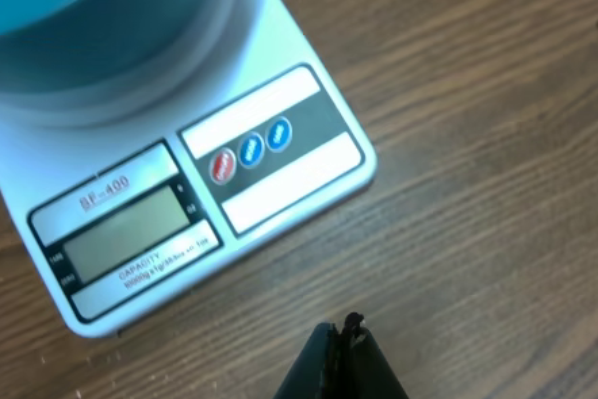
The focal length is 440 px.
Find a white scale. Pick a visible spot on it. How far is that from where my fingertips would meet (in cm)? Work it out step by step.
Where the fingertips would meet: pixel (343, 348), depth ~ 9.5 cm
White scale: pixel (149, 192), depth ~ 19.2 cm
Forward = object depth - fingertip depth = 19.2 - 9.5 = 9.7 cm
Right of the fingertips ~ -8.6 cm
Down from the fingertips ~ -3.4 cm
Total distance = sqrt(forward**2 + right**2 + down**2) = sqrt(9.7**2 + (-8.6)**2 + (-3.4)**2) = 13.4 cm
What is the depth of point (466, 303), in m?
0.198
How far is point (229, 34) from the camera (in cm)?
20.5
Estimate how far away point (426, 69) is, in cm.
22.7
